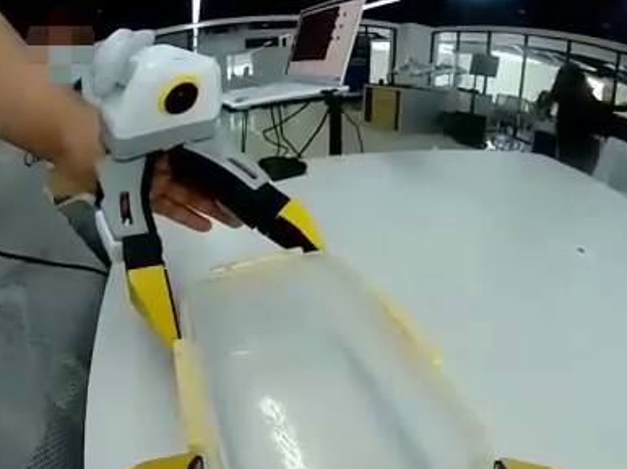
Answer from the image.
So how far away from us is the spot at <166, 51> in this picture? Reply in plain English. The range from the camera to the spot at <166, 51> is 0.18 metres.
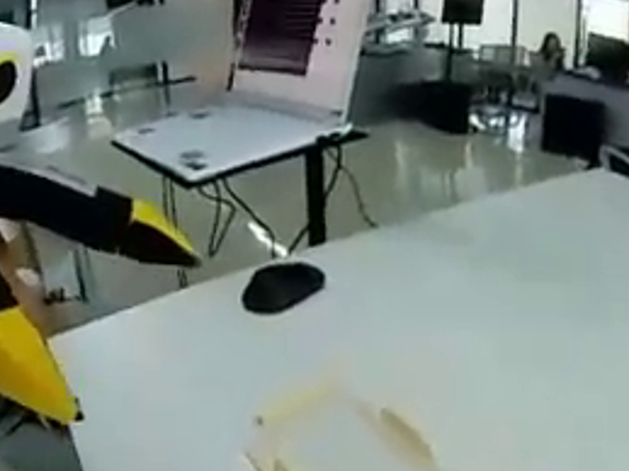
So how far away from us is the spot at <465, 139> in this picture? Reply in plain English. The range from the camera to the spot at <465, 139> is 4.47 metres.
